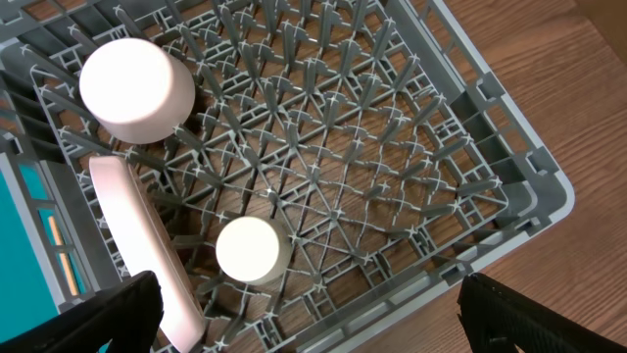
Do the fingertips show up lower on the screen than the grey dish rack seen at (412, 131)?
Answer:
yes
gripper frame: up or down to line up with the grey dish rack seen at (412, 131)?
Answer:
down
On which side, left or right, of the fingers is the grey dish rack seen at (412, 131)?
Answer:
right
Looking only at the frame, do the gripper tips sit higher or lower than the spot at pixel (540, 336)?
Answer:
higher
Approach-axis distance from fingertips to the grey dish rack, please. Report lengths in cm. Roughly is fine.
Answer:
33 cm
